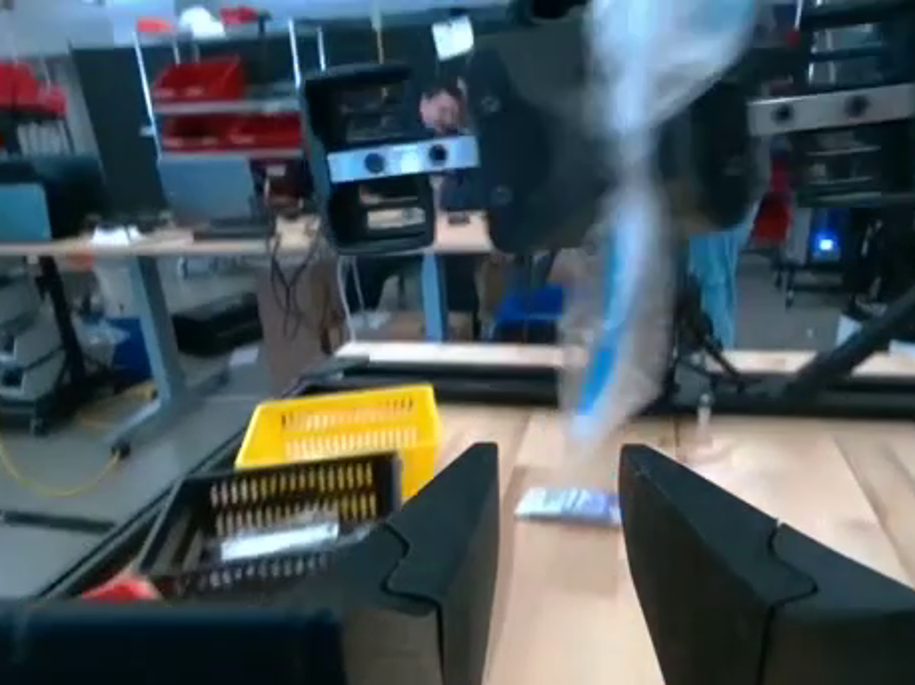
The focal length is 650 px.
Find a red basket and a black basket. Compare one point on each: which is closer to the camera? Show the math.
Red basket: pixel (206, 80), depth: about 437.6 cm
Black basket: pixel (224, 506), depth: about 46.1 cm
Depths: 46.1 < 437.6
Answer: black basket
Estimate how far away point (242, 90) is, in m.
4.40
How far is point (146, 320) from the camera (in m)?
2.64
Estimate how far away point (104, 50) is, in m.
4.36
